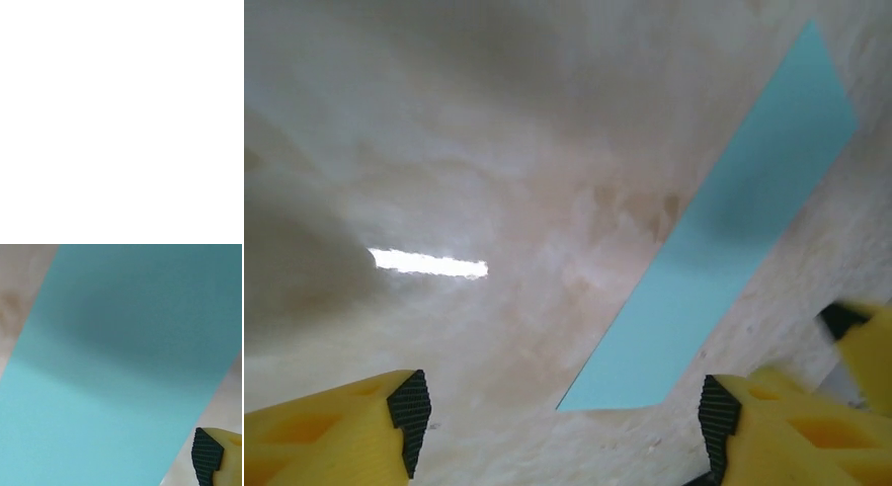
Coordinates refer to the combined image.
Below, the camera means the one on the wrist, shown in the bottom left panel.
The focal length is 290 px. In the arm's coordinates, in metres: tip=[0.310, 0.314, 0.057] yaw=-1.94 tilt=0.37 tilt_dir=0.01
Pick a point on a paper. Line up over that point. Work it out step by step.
Paper: pixel (146, 338)
Where the gripper would land: (102, 395)
Offset right in the image ≈ 0.020 m
Offset up in the image ≈ 0.028 m
Image right, in the arm's axes = (cos(yaw), sin(yaw)) = (cos(-1.94), sin(-1.94)) = (-0.361, -0.933)
Image up, in the arm's axes = (-sin(yaw), cos(yaw)) = (0.933, -0.361)
Move = offset right × image right + offset up × image up = 0.020 × (-0.361, -0.933) + 0.028 × (0.933, -0.361) = (0.019, -0.029) m
Target = tip + move = (0.310, 0.314) + (0.019, -0.029) = (0.329, 0.285) m
Distance to move = √(0.019² + (-0.029)²) = 0.035 m
Lined up before the move (within 0.02 m)? 0.035 ≥ 0.02, so no
